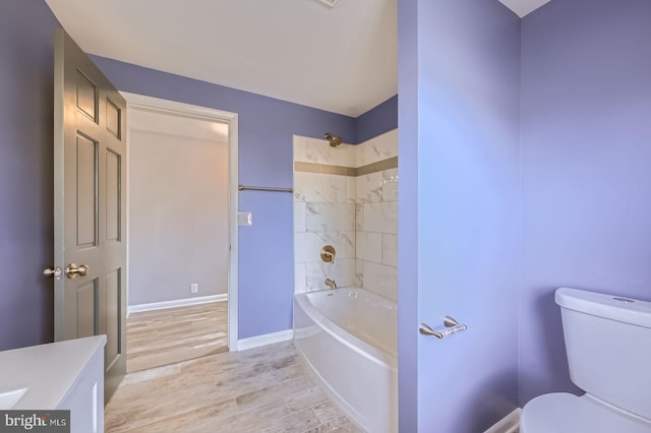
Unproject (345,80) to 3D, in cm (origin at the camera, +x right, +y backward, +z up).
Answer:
(17, -201, 115)

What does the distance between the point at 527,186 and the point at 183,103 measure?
99.9 inches

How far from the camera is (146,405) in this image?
1511 mm

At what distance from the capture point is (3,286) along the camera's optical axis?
1.01 m

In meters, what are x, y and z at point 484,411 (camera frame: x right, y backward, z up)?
(0.83, -1.24, -1.01)

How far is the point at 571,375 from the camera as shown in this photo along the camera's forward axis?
1098mm

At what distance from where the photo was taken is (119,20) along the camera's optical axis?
1.39 metres

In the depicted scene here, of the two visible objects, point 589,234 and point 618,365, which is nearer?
point 618,365

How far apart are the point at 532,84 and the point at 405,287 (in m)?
1.38

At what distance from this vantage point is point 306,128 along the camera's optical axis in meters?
2.50

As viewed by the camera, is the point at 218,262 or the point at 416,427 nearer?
the point at 416,427

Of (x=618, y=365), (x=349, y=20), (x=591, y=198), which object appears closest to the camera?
(x=618, y=365)

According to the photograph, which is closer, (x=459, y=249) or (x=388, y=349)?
(x=459, y=249)

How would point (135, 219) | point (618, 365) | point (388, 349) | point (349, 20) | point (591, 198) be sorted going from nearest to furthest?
1. point (618, 365)
2. point (591, 198)
3. point (349, 20)
4. point (388, 349)
5. point (135, 219)

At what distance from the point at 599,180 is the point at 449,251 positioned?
32.3 inches

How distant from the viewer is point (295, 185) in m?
2.44

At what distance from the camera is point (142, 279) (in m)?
3.08

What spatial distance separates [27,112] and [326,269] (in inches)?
91.0

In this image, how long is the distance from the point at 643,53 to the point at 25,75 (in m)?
2.83

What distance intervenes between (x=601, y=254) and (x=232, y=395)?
7.40 feet

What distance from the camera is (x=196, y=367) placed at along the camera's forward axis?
1.91 metres

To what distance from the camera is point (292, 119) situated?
242 cm

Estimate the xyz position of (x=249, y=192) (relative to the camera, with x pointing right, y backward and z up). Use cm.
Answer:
(-71, -221, 22)
